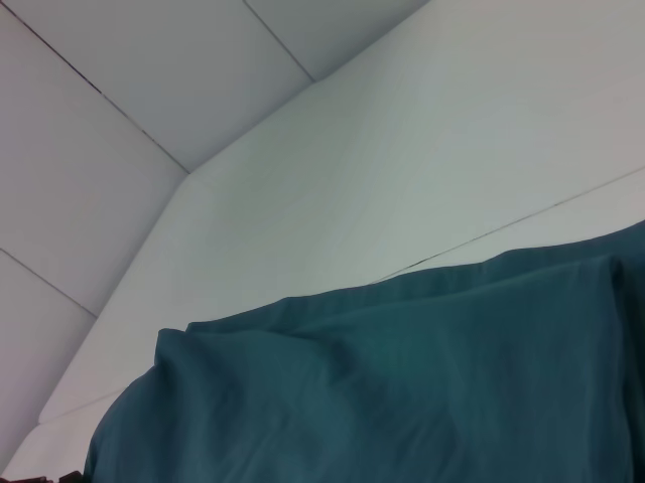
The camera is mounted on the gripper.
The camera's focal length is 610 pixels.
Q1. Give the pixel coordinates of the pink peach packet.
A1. no pink peach packet visible

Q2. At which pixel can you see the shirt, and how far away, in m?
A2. (402,392), 0.39 m

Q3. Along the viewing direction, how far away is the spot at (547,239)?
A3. 0.40 m

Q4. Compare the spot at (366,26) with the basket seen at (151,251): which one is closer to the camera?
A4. not in view

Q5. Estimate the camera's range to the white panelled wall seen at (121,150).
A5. 1.20 m

